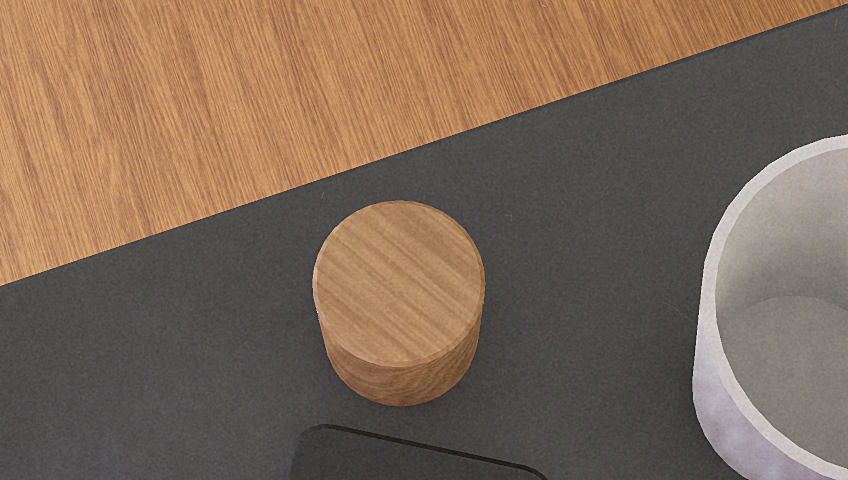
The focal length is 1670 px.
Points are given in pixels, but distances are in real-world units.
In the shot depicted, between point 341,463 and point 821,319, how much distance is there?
13.5 centimetres

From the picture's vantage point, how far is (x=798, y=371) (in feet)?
1.461

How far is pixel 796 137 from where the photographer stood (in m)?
0.469

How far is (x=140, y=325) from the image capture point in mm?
453

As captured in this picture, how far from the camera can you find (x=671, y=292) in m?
0.456

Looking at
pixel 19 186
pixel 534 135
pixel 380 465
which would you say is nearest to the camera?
pixel 380 465

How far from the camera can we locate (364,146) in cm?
138.3

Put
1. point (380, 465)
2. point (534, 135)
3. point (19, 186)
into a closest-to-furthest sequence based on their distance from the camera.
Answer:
point (380, 465) → point (534, 135) → point (19, 186)

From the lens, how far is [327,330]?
40.2 cm

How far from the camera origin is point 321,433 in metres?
0.436

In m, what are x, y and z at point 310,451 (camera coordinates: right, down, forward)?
(-0.030, 0.055, 0.435)

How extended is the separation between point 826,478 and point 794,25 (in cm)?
16.8

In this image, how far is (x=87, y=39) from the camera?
141.0 cm

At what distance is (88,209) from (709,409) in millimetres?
1022

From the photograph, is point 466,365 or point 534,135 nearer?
point 466,365

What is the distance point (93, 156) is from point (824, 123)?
0.989m

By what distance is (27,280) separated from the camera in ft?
1.499

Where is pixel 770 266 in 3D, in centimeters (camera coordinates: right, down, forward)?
(8.9, 0.7, 42.8)

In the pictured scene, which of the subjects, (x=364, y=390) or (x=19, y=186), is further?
(x=19, y=186)

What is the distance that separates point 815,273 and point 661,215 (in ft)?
0.154

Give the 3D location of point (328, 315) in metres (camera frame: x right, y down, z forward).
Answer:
(-0.023, 0.018, 0.402)
